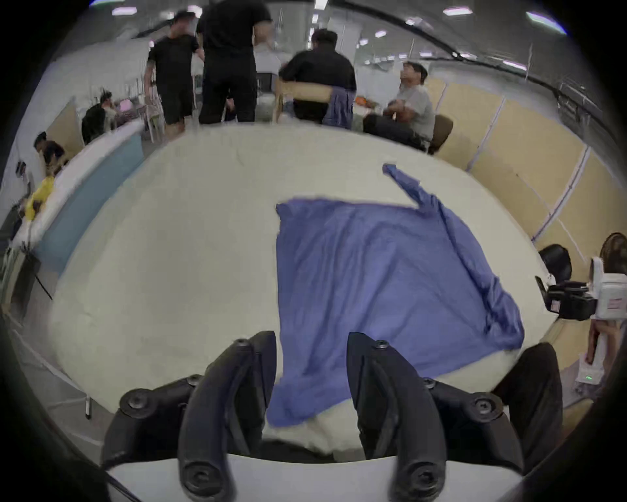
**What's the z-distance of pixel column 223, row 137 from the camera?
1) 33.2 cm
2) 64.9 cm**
2

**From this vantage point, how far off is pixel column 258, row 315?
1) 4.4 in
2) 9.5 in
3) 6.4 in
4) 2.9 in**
2

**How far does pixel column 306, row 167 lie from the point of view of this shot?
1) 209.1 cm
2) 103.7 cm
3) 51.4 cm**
3

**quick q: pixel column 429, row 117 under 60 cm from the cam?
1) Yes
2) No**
2

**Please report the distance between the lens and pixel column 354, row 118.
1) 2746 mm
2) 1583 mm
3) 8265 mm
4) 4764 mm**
2

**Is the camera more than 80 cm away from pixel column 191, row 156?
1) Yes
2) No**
2

